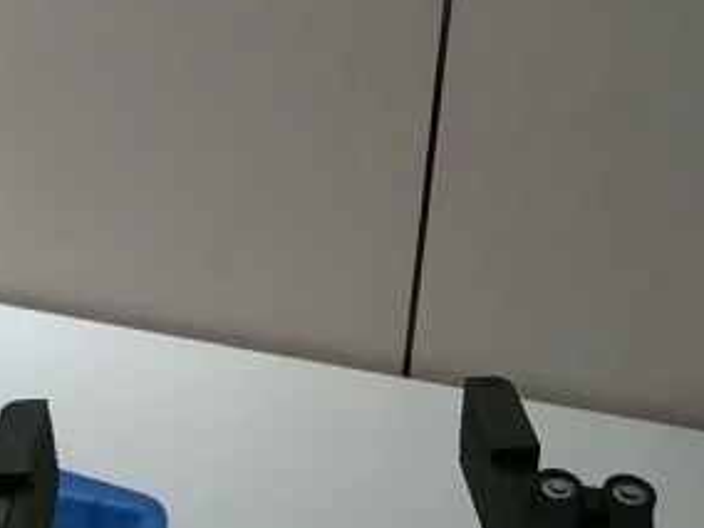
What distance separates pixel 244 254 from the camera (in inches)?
22.70

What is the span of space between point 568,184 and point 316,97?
138 mm

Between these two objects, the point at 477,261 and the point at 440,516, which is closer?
the point at 440,516

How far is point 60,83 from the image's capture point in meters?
0.544

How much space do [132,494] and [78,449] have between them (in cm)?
14.1

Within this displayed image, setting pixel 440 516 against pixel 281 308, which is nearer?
pixel 440 516

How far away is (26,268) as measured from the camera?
609 millimetres

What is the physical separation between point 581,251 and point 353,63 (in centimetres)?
15.7

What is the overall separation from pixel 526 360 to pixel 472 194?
10.7cm

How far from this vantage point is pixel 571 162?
1.686 feet

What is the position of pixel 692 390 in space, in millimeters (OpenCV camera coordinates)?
(183, 67, 566)

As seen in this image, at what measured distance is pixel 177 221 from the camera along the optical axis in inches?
22.61

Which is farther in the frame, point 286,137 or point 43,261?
point 43,261

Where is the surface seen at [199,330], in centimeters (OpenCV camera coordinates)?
(-9.5, 4.1, 60.6)

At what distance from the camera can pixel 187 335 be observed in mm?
608

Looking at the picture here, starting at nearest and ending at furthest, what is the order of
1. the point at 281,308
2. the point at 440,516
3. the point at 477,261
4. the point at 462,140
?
the point at 440,516 < the point at 462,140 < the point at 477,261 < the point at 281,308

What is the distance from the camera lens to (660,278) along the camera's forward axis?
1.760 ft

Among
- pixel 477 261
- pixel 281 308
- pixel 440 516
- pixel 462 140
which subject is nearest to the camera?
pixel 440 516

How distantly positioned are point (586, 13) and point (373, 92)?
112mm

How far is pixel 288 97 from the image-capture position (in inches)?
20.61

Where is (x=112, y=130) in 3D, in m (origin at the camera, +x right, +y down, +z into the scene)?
(-0.139, -0.078, 0.552)

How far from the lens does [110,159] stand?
56.2 cm

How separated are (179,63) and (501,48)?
17.2 centimetres
